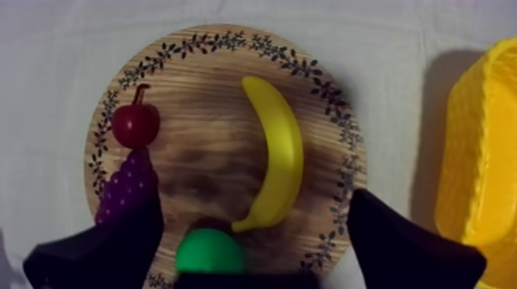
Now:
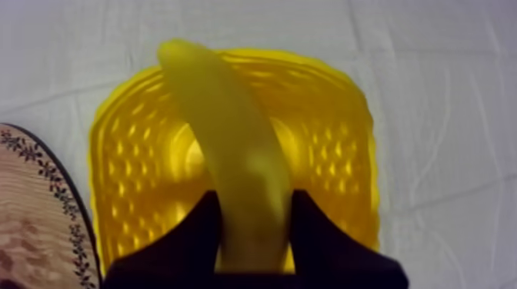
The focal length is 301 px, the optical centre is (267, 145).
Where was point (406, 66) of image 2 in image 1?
out of view
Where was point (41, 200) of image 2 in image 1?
[308, 122]
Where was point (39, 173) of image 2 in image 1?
[312, 92]
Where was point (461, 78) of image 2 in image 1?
out of view
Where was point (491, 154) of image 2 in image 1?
out of view
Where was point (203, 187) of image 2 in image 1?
hidden
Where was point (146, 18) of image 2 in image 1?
out of view
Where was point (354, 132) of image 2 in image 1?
out of view
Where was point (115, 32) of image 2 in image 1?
out of view
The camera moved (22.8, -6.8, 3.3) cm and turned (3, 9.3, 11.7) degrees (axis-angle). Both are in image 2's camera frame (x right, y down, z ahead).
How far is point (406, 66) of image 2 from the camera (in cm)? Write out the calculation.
Match in image 1: out of view, so can't triangulate
Depth by eye ≈ 30.3 cm
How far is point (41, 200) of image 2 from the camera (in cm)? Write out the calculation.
Match in image 1: (308, 122)
Lens distortion: too large to triangulate
Depth by eye ≈ 24.8 cm
